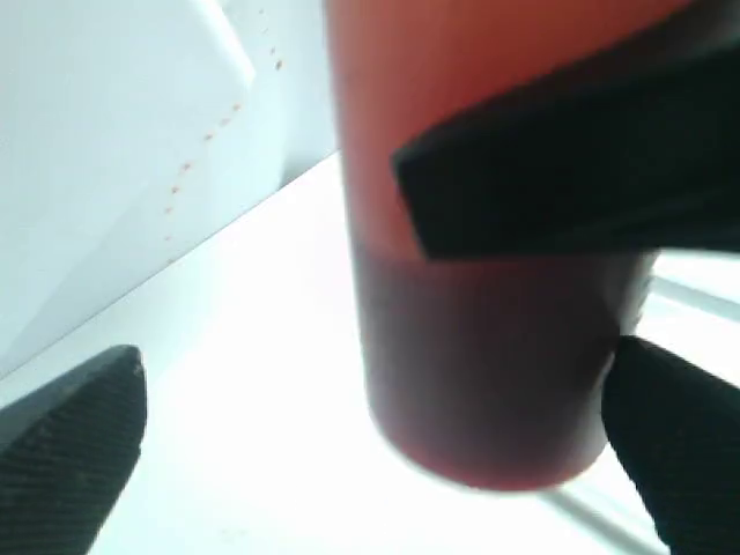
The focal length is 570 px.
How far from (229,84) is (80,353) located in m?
0.304

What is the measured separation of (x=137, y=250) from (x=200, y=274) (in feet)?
0.220

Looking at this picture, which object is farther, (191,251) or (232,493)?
(191,251)

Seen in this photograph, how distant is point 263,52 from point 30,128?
0.740 ft

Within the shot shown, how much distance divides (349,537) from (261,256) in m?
0.312

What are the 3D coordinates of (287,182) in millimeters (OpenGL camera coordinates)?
(-95, 83, -675)

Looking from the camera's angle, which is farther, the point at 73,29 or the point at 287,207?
the point at 287,207

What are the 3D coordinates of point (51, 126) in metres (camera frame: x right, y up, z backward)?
(-0.264, 0.105, -0.480)

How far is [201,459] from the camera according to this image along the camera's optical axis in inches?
17.18

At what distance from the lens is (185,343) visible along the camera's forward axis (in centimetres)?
53.6

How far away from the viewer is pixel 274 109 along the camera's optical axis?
0.620 m

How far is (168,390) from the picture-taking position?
0.499 metres

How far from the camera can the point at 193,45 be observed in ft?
1.733

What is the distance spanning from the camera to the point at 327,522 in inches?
14.69

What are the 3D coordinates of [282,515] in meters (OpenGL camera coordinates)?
(-0.057, -0.177, -0.386)

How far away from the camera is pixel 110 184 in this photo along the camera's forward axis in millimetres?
535

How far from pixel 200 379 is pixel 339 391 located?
5.25 inches

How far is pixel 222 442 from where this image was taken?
44.2 cm

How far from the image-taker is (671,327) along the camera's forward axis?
40.6 cm

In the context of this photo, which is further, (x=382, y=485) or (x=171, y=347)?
(x=171, y=347)

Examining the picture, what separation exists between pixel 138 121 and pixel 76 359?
0.785 ft
